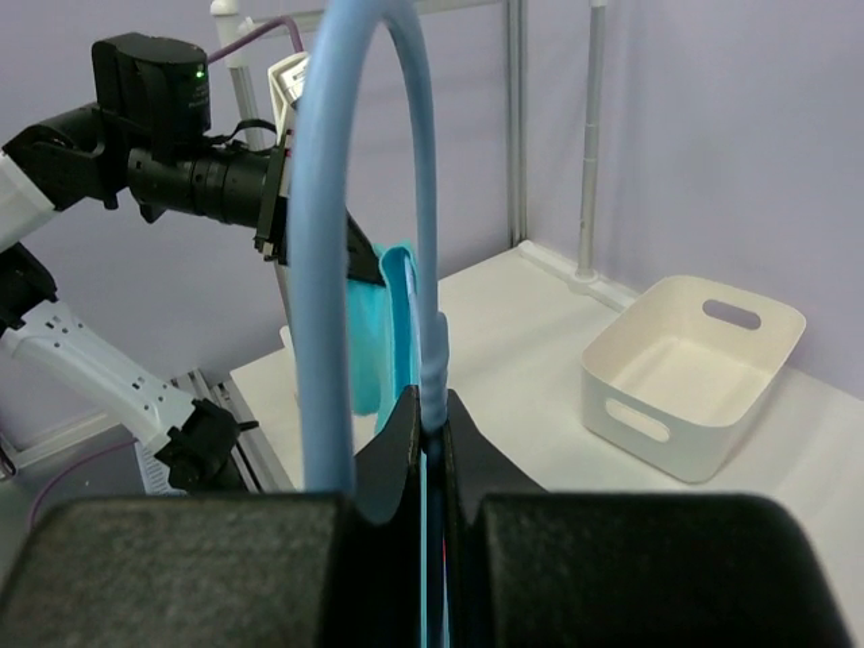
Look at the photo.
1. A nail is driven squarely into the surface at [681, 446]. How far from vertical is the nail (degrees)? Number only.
84
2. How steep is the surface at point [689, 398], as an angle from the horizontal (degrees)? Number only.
0
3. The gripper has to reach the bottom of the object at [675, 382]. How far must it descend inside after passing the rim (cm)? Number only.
11.0
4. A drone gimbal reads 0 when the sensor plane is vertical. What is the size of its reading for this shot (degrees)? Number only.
35
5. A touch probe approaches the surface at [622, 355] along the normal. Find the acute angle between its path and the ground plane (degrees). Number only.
6
